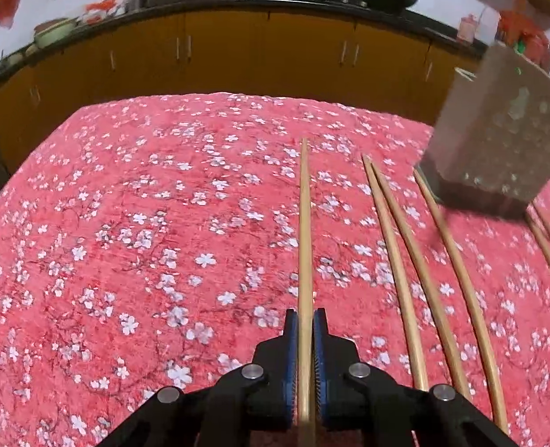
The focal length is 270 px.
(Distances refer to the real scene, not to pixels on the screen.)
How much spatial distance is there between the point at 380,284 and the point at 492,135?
13.9 centimetres

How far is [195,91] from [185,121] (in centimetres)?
113.2

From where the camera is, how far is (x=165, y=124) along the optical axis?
25.3 cm

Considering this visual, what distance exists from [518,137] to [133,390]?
0.944 ft

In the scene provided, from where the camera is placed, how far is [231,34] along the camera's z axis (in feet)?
3.260

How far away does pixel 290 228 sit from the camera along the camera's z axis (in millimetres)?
166

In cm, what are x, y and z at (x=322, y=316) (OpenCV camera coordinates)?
(2.0, 3.9, 10.9)

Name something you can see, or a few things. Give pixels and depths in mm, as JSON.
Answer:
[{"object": "cabinets", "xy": [227, 50], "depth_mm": 1050}, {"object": "red flowered cloth", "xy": [128, 226], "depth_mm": 161}, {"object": "loose chopsticks", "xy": [424, 273], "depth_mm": 144}, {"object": "chopstick", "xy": [305, 236], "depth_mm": 159}]

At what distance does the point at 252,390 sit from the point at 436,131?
0.228 m

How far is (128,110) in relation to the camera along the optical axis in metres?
0.283

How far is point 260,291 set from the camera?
136 millimetres

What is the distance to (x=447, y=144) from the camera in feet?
0.578

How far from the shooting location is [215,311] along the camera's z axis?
12.7cm

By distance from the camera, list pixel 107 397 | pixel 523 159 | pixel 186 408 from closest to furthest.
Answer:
1. pixel 186 408
2. pixel 107 397
3. pixel 523 159

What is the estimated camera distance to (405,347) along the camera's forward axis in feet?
0.381

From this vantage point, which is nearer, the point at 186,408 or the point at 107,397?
the point at 186,408

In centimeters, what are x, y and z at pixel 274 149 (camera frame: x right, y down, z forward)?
(-0.2, -6.2, 22.5)

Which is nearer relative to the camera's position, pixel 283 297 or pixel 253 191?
pixel 283 297
